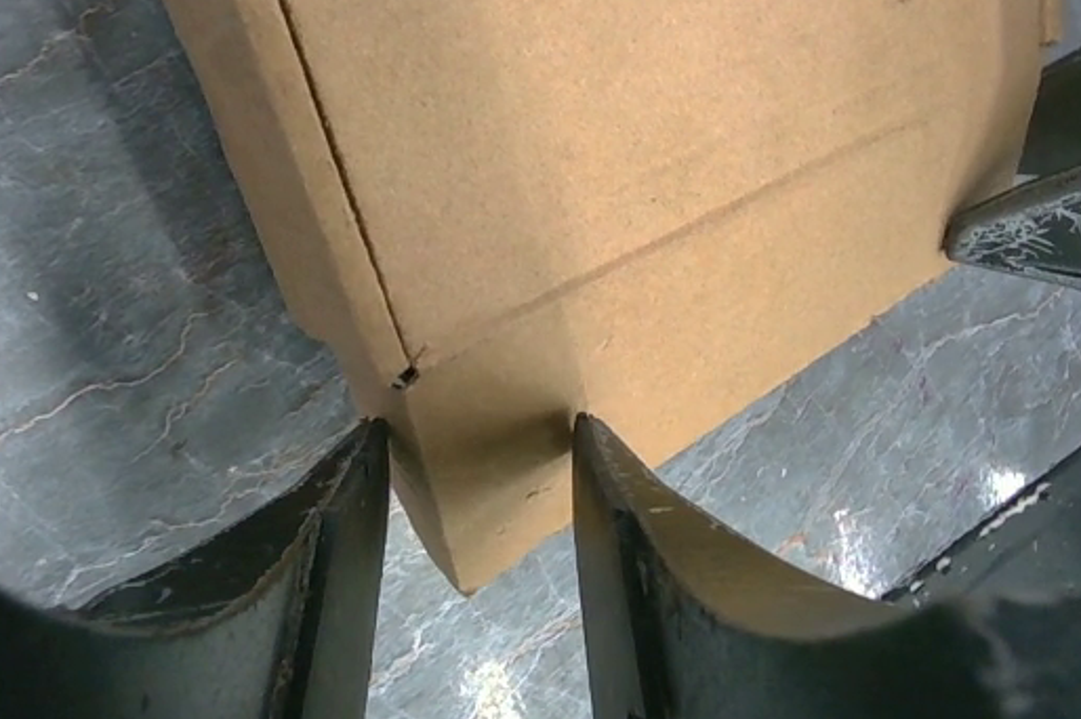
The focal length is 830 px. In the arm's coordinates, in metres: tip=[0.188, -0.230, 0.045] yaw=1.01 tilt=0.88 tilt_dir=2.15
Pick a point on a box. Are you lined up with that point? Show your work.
Box: at (600, 118)
Going straight down, the gripper lands at: (477, 444)
Error right in the image ≈ 0.014 m
Error up in the image ≈ 0.056 m
Image right, in the arm's axes = (cos(yaw), sin(yaw)) = (cos(1.01), sin(1.01)) = (0.532, 0.847)
Image up, in the arm's axes = (-sin(yaw), cos(yaw)) = (-0.847, 0.532)
Move = error right × image right + error up × image up = 0.014 × (0.532, 0.847) + 0.056 × (-0.847, 0.532) = (-0.040, 0.042) m
Goal = tip + move = (0.188, -0.230) + (-0.040, 0.042) = (0.148, -0.188) m
Length of the move = √((-0.040)² + 0.042²) = 0.058 m
Lined up (within 0.02 m)? 0.058 ≥ 0.02, so no
